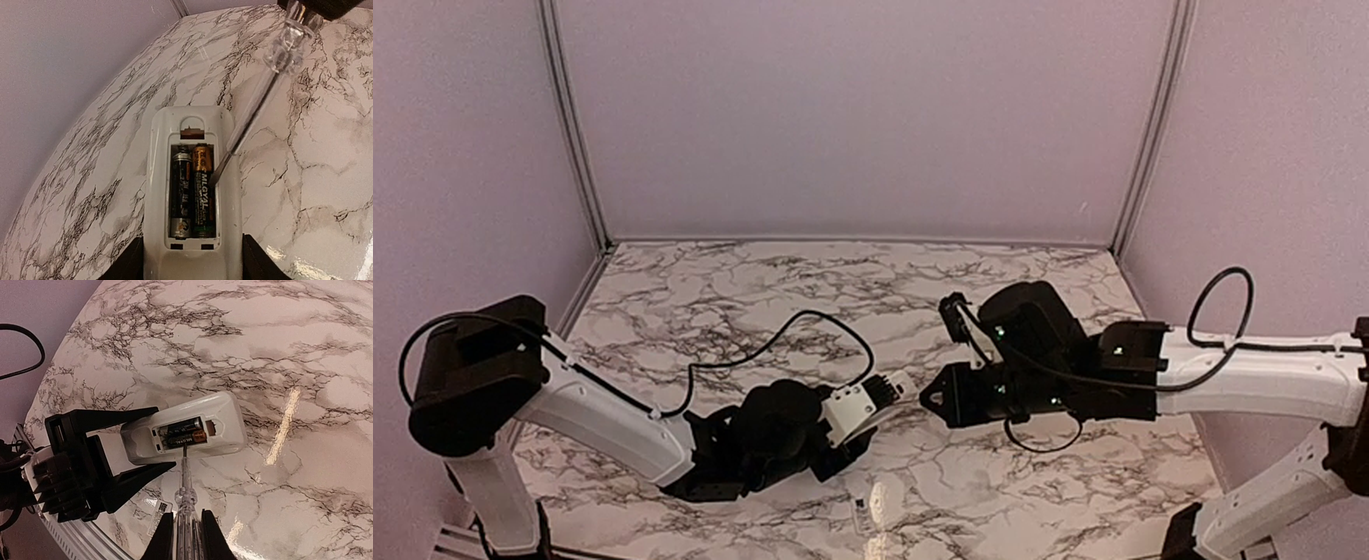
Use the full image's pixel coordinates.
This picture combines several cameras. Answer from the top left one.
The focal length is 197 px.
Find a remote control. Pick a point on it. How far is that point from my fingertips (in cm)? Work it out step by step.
Where the fingertips would meet: at (192, 246), depth ≈ 9.3 cm
Remote control: at (160, 175), depth ≈ 9.4 cm
Forward = object depth − fingertip depth = 9.4 − 9.3 = 0.1 cm
Right of the fingertips ≈ -1.5 cm
Down from the fingertips ≈ -3.8 cm
Distance = √(forward² + right² + down²) = √(0.1² + (-1.5)² + (-3.8)²) = 4.1 cm
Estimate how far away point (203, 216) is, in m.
0.09
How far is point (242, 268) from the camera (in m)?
0.08
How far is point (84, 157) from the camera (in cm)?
34.5
